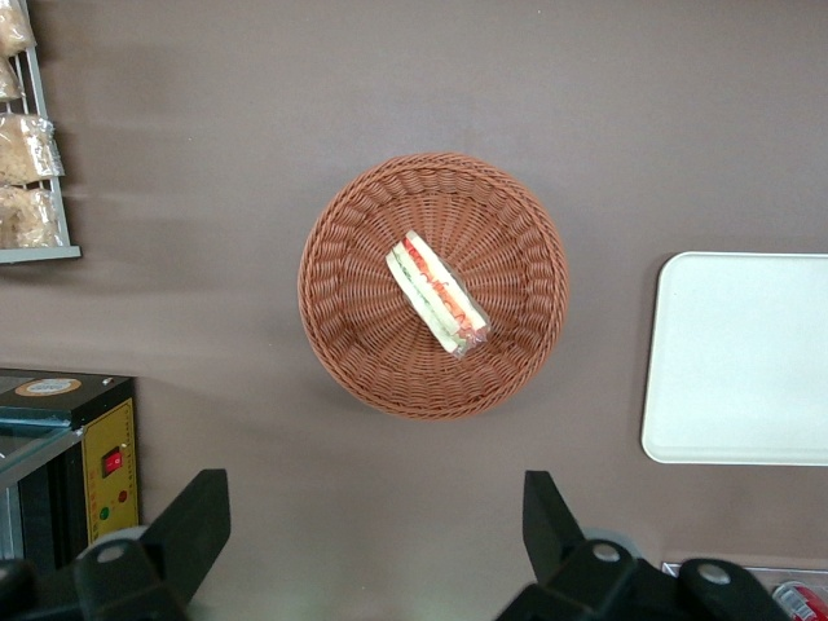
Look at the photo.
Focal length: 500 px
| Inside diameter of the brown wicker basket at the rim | 10.8 in |
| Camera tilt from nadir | 10° |
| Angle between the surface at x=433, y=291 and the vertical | 49° |
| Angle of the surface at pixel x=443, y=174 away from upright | 28° |
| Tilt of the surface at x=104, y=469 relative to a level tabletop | 89° |
